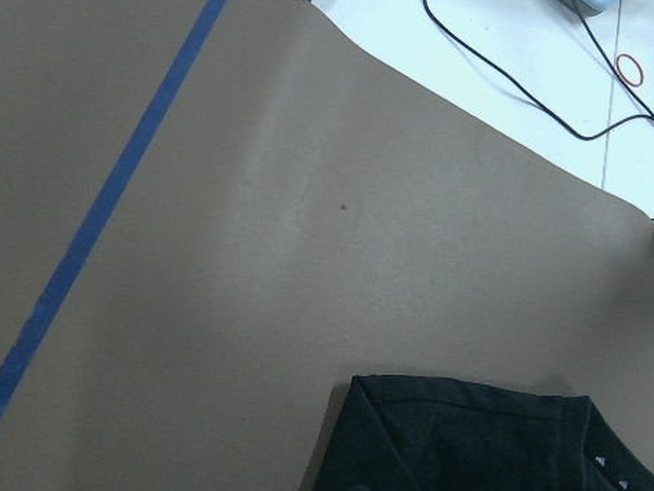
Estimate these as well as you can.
If I'm looking through this camera, how far away is pixel x=494, y=176? Answer in cm. Answer in JSON. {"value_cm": 44.3}
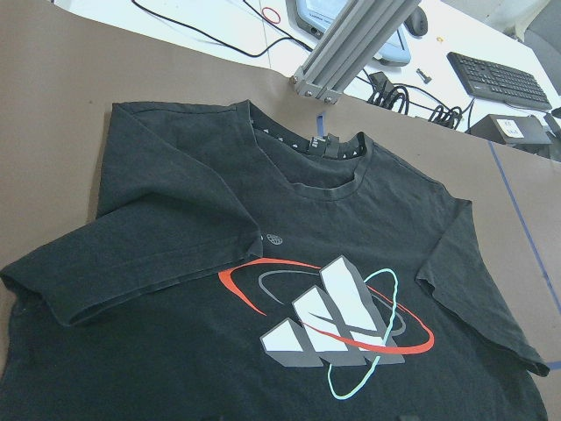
If I'm looking through this camera, how far away is pixel x=485, y=407? Answer in cm. Answer in JSON. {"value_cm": 45.5}
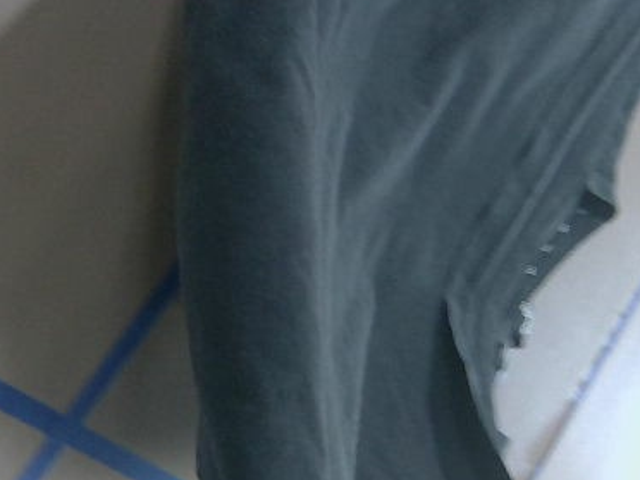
If I'm looking through this camera, how far away is pixel x=124, y=73? Answer in cm. Answer in JSON. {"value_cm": 30.4}
